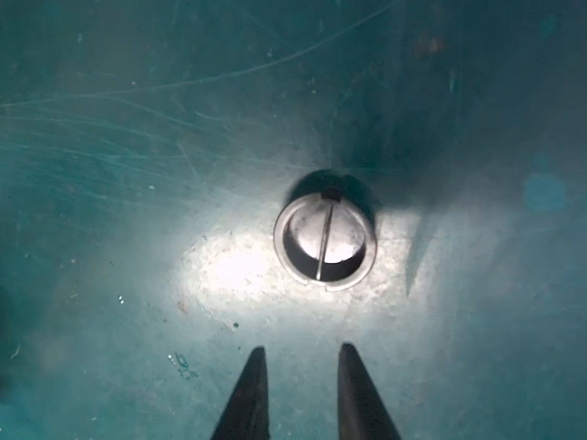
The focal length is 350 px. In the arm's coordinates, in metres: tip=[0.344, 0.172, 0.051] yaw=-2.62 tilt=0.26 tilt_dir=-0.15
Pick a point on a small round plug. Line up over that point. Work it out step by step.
Small round plug: pixel (325, 232)
Spot straight below the gripper: (317, 285)
Gap right in the image ≈ 0.003 m
Gap up in the image ≈ 0.020 m
Image right, in the arm's axes = (cos(yaw), sin(yaw)) = (cos(-2.62), sin(-2.62)) = (-0.867, -0.498)
Image up, in the arm's axes = (-sin(yaw), cos(yaw)) = (0.498, -0.867)
Move = gap right * image right + gap up * image up = 0.003 * (-0.867, -0.498) + 0.020 * (0.498, -0.867) = (0.007, -0.019) m
Target = tip + move = (0.344, 0.172) + (0.007, -0.019) = (0.351, 0.153) m
Length of the move = sqrt(0.007^2 + (-0.019)^2) = 0.02025 m
Lined up before the move (within 0.02 m)? 0.02025 >= 0.02, so no
